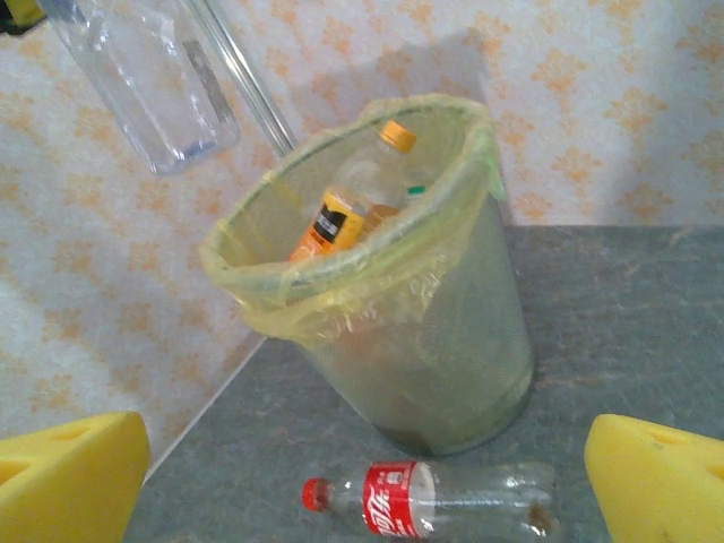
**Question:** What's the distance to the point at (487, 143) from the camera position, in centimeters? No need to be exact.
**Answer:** About 31cm from the camera.

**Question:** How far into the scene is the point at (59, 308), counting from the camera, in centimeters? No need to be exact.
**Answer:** 60cm or so.

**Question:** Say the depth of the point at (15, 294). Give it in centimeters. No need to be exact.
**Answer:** The depth is 57cm.

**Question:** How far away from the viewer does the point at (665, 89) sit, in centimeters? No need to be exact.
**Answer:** Somewhere near 46cm.

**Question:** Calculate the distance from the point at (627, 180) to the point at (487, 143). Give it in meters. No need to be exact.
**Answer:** Around 0.34m.

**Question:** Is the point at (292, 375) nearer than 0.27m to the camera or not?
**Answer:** No.

